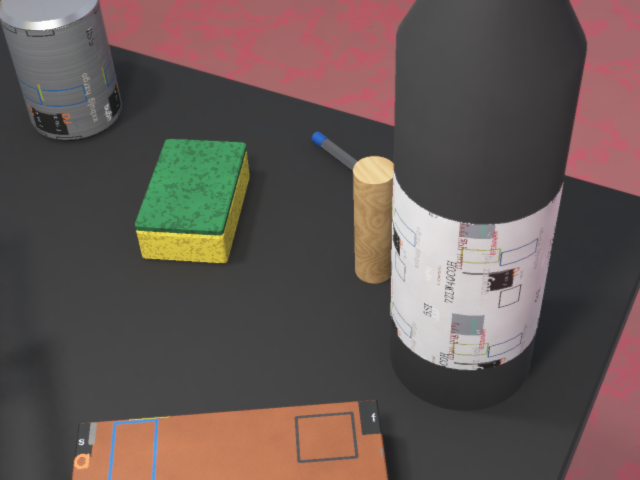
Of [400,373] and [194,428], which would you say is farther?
[400,373]

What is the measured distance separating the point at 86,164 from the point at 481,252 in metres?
0.384

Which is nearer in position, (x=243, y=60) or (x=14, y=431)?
(x=14, y=431)

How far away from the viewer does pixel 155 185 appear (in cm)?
69.9

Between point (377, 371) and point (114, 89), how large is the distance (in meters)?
0.332

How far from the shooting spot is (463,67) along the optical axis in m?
0.430

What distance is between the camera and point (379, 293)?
0.664 metres

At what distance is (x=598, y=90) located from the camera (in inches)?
77.78

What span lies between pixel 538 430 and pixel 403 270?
0.133 metres

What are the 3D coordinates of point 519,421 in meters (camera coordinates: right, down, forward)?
(0.118, 0.108, 0.587)

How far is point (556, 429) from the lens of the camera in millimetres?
582

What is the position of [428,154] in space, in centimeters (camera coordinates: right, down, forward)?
(5.1, -4.0, 46.8)

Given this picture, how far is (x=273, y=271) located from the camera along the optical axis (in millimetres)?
682

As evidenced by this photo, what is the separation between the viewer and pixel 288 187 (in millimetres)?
743

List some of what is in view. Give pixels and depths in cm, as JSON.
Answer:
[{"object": "cylinder", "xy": [373, 218], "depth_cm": 62.7}, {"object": "sponge", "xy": [193, 201], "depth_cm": 68.5}]

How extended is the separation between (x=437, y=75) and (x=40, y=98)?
421mm

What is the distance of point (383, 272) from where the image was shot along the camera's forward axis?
2.180 ft

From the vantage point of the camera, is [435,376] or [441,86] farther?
[435,376]
